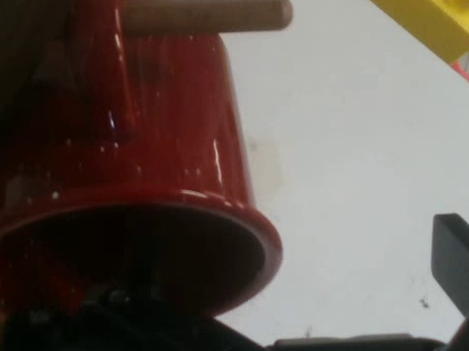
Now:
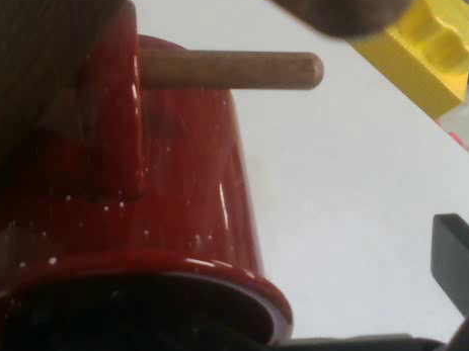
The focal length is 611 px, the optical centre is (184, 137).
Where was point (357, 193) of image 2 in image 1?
[364, 136]
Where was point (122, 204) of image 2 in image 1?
[116, 145]
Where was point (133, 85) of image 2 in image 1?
[116, 34]
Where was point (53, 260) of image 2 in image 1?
[55, 194]
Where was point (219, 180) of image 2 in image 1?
[209, 121]
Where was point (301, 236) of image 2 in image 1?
[308, 178]
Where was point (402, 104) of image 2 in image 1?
[411, 46]
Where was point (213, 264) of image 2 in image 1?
[199, 194]
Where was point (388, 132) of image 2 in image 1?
[396, 74]
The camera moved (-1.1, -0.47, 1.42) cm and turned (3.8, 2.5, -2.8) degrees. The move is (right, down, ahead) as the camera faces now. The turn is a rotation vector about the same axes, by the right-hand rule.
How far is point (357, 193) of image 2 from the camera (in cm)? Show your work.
Match in image 1: (364, 136)
Lens distortion: small
Corrected for the turn = (364, 136) rotated by (-3.8, -2.5, 2.8) degrees = (335, 184)
Parallax in x = 335 - 357 = -22 px
Pixels from centre = 335 - 184 = 151 px
Depth = (focal length × move right - pixels from centre × move ahead) / parallax = (611 × (-1.1) - 151 × 1.42) / (-22) = (-672.1 - 214.42) / (-22) = -886.52 / (-22) = 40.3 cm
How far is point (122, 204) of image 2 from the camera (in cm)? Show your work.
Match in image 1: (116, 145)
Lens distortion: small
Corrected for the turn = (116, 145) rotated by (-3.8, -2.5, 2.8) degrees = (87, 182)
Parallax in x = 87 - 122 = -35 px
Pixels from centre = 87 - 184 = -97 px
Depth = (focal length × move right - pixels from centre × move ahead) / parallax = (611 × (-1.1) - (-97) × 1.42) / (-35) = (-672.1 - (-137.74)) / (-35) = -534.36 / (-35) = 15.3 cm
